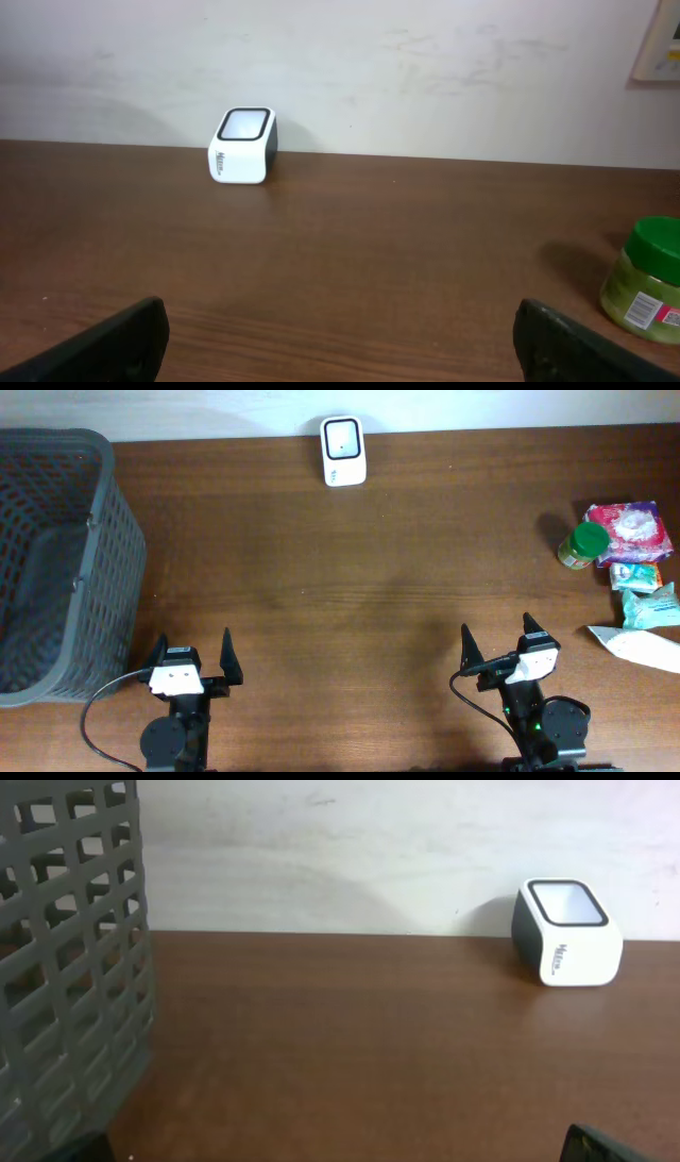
The distance from the camera to the point at (521, 1084) is 36.9 centimetres.
The basket seen at (7, 963) has a depth from the camera of 19.2 centimetres.
Measured from the camera, the closer of the point at (292, 1133) and the point at (223, 995) is the point at (292, 1133).
The basket seen at (7, 963) lies at a distance from the point at (292, 1133) of about 20.6 centimetres.
In this image, the depth of the point at (591, 1011) is roughly 46.9 centimetres.
From the point at (292, 1025) to the point at (223, 995) it is 9.5 centimetres.
In this image, the depth of the point at (345, 1013) is roughly 46.0 centimetres.
The point at (292, 1025) sits 44.1 centimetres from the camera.
